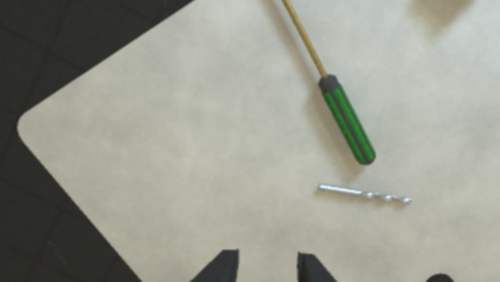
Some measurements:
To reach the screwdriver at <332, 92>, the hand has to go right.
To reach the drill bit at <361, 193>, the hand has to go right.
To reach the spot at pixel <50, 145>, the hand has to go left.
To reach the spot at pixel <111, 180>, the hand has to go left.
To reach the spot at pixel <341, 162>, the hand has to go right.
